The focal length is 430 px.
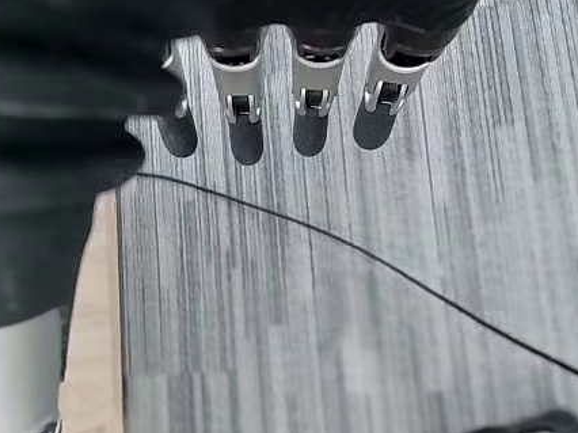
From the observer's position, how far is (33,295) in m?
0.059

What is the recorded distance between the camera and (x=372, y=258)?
0.618m

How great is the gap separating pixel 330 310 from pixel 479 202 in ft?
0.793

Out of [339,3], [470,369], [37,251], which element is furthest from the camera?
[470,369]

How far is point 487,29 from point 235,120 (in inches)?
23.35

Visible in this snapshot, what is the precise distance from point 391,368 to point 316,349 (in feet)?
0.329

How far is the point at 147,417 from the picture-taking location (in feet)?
2.062

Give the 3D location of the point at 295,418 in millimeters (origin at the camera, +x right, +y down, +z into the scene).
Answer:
(9, 288, 598)

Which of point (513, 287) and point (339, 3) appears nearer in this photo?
point (339, 3)

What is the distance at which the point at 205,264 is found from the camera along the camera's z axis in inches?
25.66

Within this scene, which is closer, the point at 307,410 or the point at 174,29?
the point at 174,29

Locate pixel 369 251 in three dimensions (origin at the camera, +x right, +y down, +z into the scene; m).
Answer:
(0.111, 0.051, 0.619)

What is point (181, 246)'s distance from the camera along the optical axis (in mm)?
662

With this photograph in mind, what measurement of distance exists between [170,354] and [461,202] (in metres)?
0.474

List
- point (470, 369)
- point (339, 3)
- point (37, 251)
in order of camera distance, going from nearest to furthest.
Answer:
point (37, 251), point (339, 3), point (470, 369)

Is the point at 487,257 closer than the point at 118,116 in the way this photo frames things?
No

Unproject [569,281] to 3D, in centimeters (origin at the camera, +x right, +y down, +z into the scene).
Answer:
(34.2, 8.3, 58.1)

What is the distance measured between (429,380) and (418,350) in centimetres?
4.0

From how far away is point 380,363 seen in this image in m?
0.595

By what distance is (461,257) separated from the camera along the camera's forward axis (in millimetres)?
602

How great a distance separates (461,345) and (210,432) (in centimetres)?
37.2

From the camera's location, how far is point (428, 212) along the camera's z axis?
0.617m

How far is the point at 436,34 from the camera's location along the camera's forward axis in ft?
0.341
